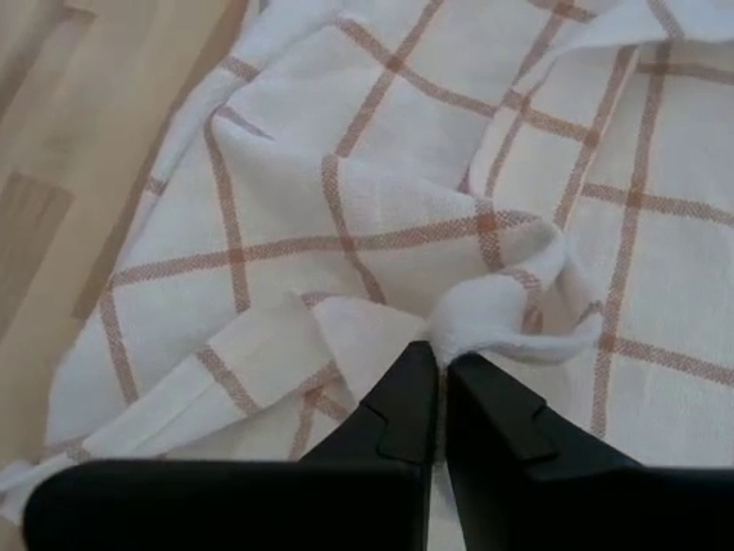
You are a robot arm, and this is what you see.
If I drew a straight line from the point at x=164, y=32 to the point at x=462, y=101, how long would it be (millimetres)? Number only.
169

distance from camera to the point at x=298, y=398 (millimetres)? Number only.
200

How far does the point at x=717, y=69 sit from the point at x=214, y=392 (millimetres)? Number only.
248

